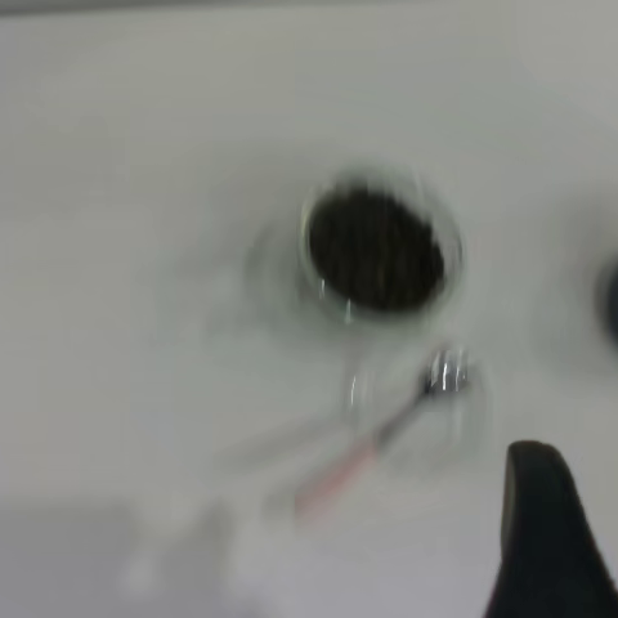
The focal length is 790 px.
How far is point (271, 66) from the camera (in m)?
0.491
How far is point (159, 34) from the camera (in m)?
0.468
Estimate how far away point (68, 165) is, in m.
0.427
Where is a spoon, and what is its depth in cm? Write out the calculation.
Position in the image: (444, 376)
Edges: (294, 500), (467, 357)
Span in pixels = √((467 − 294)² + (500 − 357)²) = 224 px
Real span ≈ 13.5 cm
Distance = focal length × real span / span in pixels = 790 × 13.5 / 224 = 47.6 cm
